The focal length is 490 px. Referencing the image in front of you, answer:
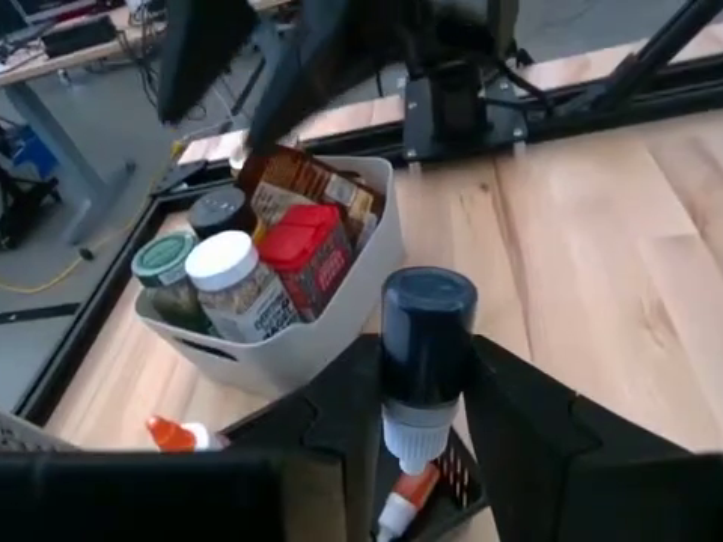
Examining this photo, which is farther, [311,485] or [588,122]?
[588,122]

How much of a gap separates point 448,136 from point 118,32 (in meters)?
1.71

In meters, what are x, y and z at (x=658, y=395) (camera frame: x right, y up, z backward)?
(0.176, -0.074, -0.280)

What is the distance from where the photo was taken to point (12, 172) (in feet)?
8.74

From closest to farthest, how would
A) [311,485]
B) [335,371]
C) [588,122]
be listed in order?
1. [311,485]
2. [335,371]
3. [588,122]

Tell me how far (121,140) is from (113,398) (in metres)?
3.24

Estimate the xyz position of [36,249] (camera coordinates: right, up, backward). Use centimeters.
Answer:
(-161.2, 10.8, -246.4)

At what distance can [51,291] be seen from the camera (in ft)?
7.05

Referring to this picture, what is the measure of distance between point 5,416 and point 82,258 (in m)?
2.31

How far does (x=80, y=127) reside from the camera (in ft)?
11.73

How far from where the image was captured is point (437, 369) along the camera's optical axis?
0.09 m

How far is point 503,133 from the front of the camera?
48.5 centimetres

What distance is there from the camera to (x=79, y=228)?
2.48 m

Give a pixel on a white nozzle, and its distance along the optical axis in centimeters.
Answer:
[416,437], 10.1 centimeters

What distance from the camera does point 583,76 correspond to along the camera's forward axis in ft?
1.83

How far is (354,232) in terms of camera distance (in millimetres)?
392

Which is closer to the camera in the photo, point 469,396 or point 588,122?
point 469,396

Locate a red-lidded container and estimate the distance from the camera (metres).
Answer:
[306, 252], 0.336 metres
